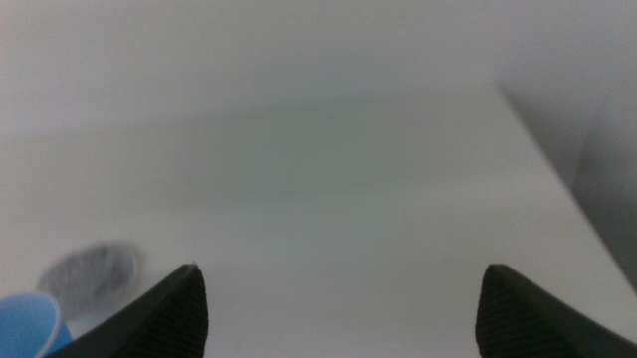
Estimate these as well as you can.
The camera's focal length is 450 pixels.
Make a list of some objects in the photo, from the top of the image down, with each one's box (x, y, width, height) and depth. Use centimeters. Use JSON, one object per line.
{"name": "gray object", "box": [37, 243, 101, 77], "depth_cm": 39.7}
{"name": "blue cup", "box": [0, 292, 72, 66], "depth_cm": 30.1}

